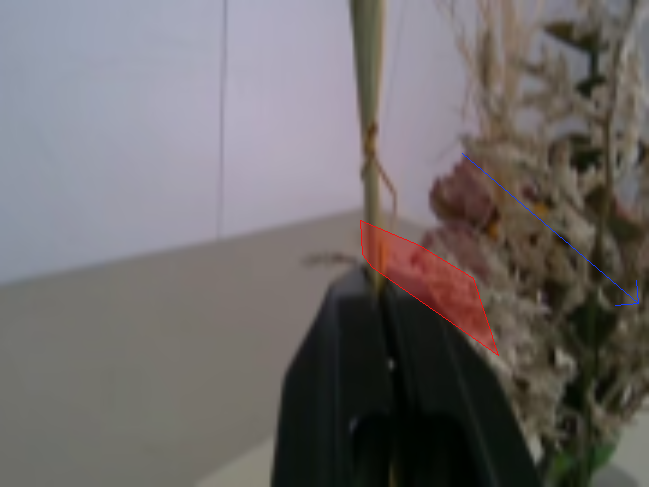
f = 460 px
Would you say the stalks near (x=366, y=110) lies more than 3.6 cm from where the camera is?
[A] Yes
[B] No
A
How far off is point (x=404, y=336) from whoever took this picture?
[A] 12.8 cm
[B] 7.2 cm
B
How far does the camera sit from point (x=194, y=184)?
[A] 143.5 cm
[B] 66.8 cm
B
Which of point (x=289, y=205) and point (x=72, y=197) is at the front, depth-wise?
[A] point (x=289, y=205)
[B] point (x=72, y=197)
B
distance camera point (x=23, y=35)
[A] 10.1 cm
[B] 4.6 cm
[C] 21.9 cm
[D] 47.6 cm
D
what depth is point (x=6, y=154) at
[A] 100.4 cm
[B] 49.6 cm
B
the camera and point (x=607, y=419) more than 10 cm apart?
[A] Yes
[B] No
A
